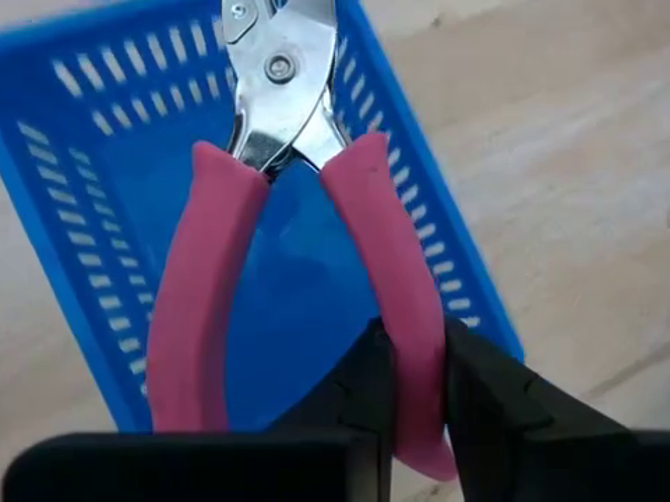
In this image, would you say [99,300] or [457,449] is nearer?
[457,449]

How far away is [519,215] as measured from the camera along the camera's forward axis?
20.7cm

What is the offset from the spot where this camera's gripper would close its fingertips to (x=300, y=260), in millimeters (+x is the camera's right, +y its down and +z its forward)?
(-33, -16, 83)

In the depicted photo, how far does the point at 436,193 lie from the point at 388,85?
0.125 feet

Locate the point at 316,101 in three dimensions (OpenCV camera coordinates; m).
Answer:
(-0.004, -0.031, 0.093)

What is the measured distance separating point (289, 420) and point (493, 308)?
9.6cm

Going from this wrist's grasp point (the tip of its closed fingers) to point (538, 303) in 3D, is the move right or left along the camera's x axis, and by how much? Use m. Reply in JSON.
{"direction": "right", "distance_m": 0.076}

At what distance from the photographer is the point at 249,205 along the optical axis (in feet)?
0.306

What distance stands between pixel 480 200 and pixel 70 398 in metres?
0.187

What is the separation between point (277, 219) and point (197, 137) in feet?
0.149

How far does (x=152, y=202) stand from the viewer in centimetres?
18.3

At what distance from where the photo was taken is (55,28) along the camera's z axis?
0.425 feet

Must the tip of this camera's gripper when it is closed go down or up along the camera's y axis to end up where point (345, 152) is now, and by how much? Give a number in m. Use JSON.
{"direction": "up", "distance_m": 0.040}

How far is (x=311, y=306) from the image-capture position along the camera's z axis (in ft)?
0.622

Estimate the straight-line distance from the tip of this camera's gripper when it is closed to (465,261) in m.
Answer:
0.045

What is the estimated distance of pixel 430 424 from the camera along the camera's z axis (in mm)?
91

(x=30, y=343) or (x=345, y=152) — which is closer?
(x=345, y=152)

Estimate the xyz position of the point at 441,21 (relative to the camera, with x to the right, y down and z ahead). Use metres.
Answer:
(0.051, -0.109, 0.211)

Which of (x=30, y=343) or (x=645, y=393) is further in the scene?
(x=645, y=393)

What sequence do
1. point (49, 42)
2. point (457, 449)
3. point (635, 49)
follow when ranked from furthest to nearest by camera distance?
point (635, 49) → point (49, 42) → point (457, 449)

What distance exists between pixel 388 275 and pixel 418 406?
0.028 metres

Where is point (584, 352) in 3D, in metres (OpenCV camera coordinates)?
(0.118, 0.048, 0.204)

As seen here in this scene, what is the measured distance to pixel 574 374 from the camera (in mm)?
203

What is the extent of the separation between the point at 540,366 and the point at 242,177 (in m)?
0.171

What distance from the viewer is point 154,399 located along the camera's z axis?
94 millimetres

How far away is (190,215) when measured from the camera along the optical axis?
0.307 feet

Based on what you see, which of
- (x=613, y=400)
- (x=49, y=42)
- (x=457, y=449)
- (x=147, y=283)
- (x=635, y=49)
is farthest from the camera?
(x=635, y=49)
